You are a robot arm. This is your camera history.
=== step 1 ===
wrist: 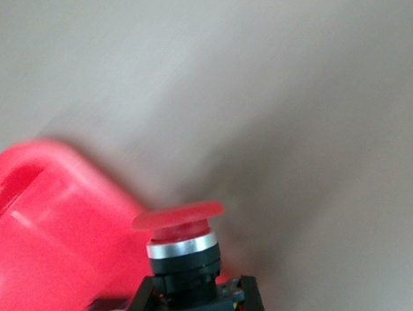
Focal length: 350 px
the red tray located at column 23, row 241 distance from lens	27.7 centimeters.
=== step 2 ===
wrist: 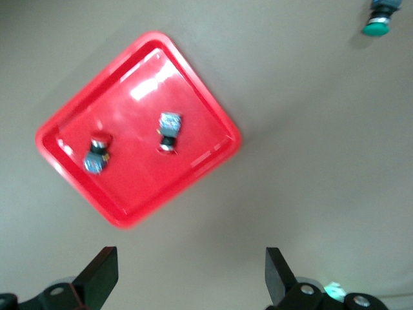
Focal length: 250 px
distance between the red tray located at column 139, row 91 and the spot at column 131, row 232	31.3 centimeters.
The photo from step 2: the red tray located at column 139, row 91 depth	47.2 centimeters.
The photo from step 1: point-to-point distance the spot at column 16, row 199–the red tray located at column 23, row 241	3.6 centimeters.
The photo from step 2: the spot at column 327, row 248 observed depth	56.6 centimeters.
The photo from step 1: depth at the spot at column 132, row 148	27.0 centimeters.
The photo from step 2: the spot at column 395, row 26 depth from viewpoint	43.2 centimeters.
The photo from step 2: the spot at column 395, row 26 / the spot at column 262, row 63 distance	23.3 centimeters.
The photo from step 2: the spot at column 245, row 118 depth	48.4 centimeters.
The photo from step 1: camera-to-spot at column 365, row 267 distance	29.7 centimeters.
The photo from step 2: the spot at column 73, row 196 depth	54.1 centimeters.
